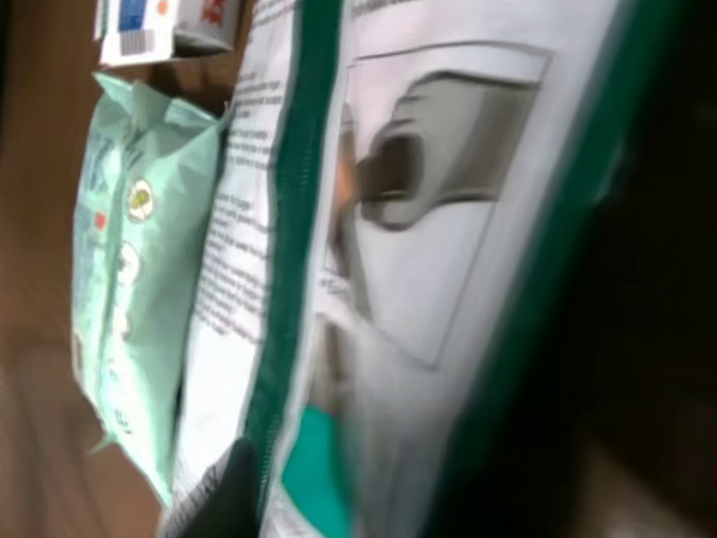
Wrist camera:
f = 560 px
> Estimate the camera's range to point x=16, y=333. (Unit: millimeters) Roughly is fine.
305 mm
> Estimate the camera's range to point x=668, y=67. (Unit: millimeters) Roughly is fine.
100 mm
> Estimate the camera's range to point x=153, y=331. (Unit: millimeters) Roughly is fine.
172 mm
> Estimate the camera's range to point x=618, y=211. (Unit: millimeters) Roughly is fine.
105 mm
